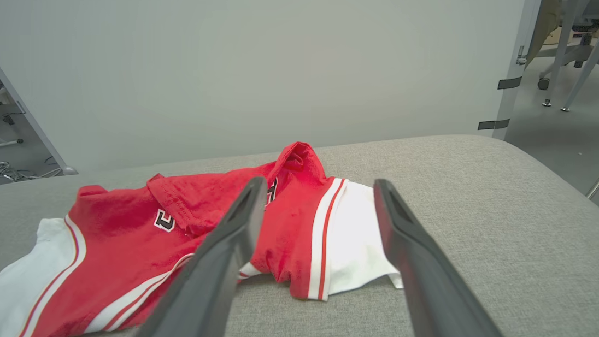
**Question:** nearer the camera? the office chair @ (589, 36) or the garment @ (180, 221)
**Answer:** garment

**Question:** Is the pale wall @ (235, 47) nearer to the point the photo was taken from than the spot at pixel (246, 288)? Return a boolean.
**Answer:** false

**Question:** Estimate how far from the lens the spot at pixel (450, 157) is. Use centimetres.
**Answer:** 37.3

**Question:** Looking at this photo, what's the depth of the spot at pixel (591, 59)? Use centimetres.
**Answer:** 102.5

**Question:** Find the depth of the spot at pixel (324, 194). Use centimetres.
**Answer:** 29.2

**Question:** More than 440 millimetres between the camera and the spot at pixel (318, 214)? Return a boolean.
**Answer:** false

